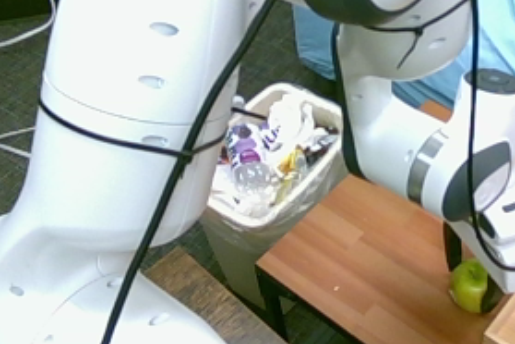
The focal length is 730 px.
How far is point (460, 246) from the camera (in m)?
1.01
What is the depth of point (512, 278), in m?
0.86
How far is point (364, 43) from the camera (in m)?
0.61
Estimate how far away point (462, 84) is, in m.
0.80
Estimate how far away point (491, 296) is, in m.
0.94
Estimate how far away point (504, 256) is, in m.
0.84
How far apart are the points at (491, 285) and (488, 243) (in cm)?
7.1
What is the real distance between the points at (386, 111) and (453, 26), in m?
0.23
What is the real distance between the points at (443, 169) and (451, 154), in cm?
1.7
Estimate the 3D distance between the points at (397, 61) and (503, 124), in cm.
22.3
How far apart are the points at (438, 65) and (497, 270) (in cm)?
37.5
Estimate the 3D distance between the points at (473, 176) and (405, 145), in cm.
8.2
